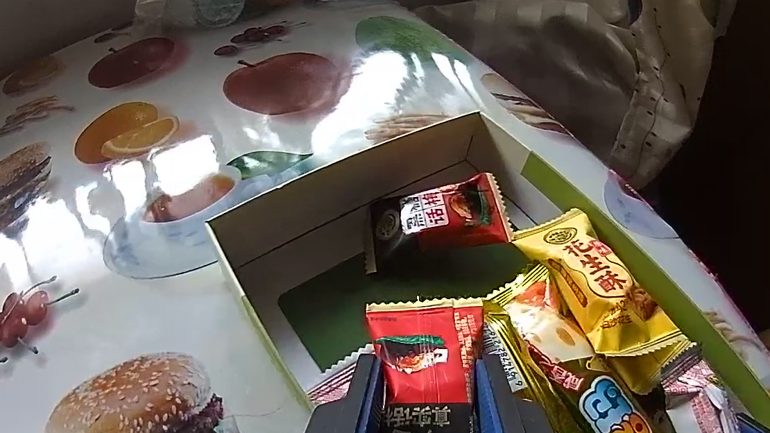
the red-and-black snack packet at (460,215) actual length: 6cm.
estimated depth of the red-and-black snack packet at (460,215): 18cm.
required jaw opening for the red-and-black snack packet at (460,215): 3cm.
